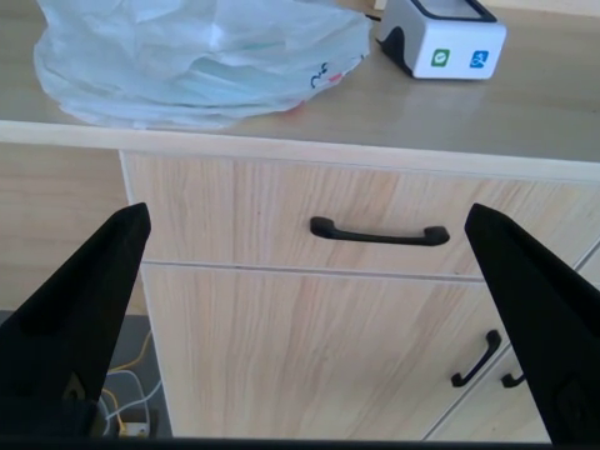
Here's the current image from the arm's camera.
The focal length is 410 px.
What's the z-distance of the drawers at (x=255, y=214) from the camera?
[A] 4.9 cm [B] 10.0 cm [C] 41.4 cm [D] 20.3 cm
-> C
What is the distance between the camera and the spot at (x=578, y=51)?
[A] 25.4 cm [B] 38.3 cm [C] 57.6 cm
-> C
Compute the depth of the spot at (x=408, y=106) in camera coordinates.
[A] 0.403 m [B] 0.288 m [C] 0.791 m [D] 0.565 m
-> A
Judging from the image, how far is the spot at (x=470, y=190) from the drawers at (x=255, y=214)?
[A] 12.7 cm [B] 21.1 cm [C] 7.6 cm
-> B
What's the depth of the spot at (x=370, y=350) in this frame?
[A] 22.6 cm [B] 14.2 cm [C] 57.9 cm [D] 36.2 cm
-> C
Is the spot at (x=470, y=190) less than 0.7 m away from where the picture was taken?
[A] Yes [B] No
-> A
